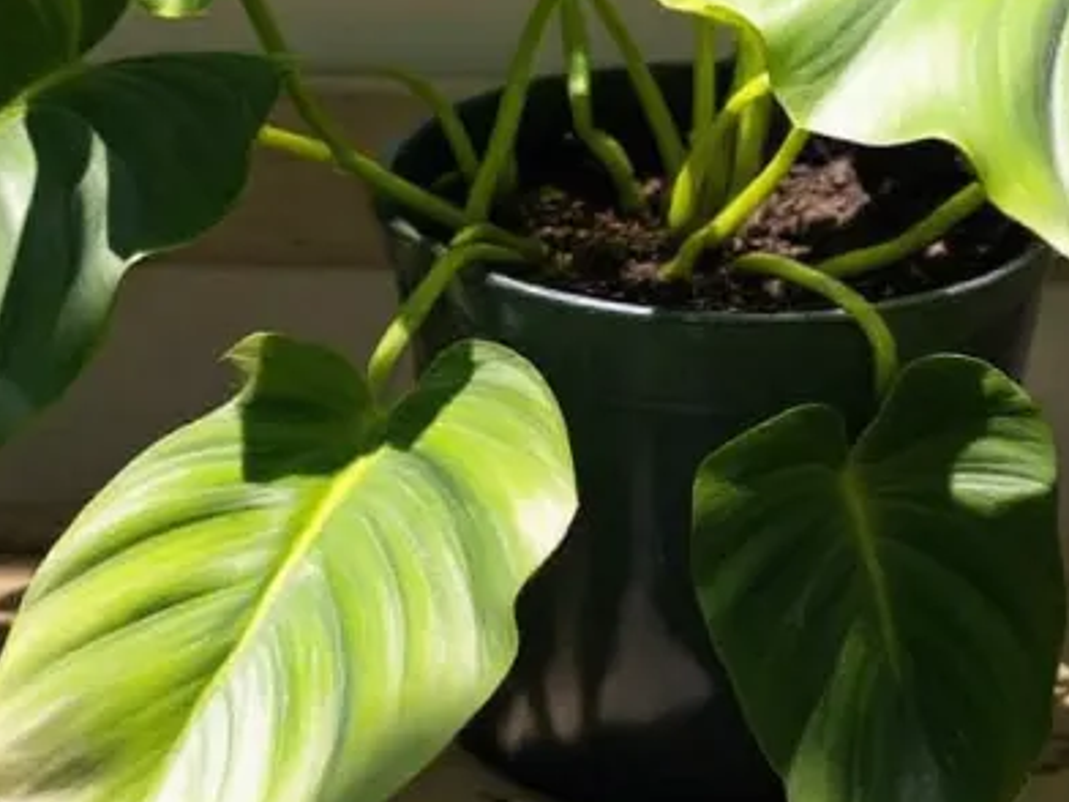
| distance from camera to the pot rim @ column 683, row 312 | 38.2 inches |
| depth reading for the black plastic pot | 39.2 inches |
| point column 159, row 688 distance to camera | 35.4 inches |
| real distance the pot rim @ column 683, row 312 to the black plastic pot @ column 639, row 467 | 1.9 inches |
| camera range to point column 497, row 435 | 37.0 inches |
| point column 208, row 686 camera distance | 35.4 inches |
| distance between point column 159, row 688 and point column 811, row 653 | 5.9 inches |
